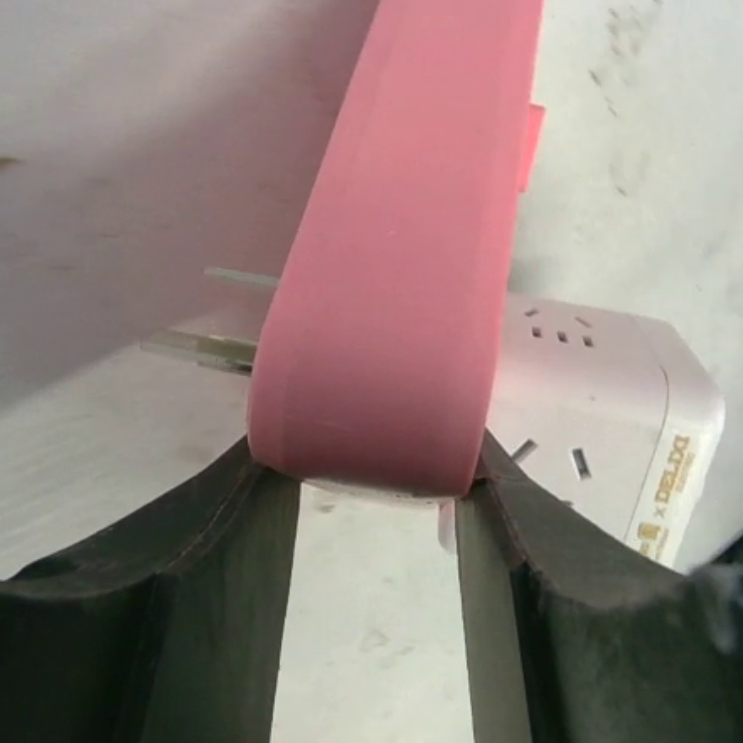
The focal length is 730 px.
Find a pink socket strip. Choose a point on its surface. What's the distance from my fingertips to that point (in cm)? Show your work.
Where the fingertips would meet: at (377, 430), depth ≈ 14.9 cm
Pink socket strip: at (378, 346), depth ≈ 9.5 cm
Ahead = object depth - fingertip depth = 9.5 - 14.9 = -5.4 cm
Right of the fingertips ≈ 0.2 cm
Down from the fingertips ≈ -1.7 cm
Straight-line distance = sqrt(ahead^2 + right^2 + down^2) = sqrt((-5.4)^2 + 0.2^2 + (-1.7)^2) = 5.7 cm
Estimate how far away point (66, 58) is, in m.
0.14
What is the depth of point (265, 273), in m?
0.18
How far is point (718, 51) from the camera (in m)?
0.27
